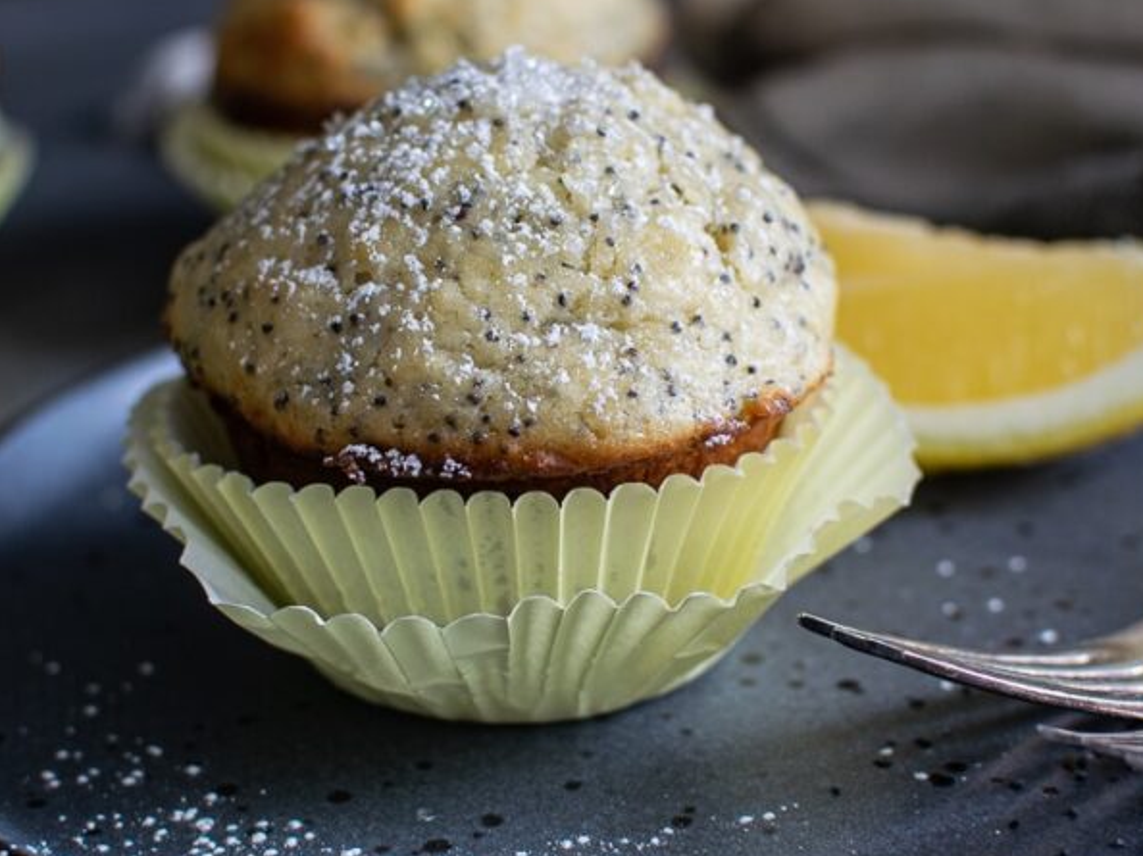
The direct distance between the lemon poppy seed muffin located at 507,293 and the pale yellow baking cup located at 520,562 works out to 27 mm.
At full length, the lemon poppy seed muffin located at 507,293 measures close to 68 mm.
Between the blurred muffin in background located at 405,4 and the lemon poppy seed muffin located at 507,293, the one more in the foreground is the lemon poppy seed muffin.
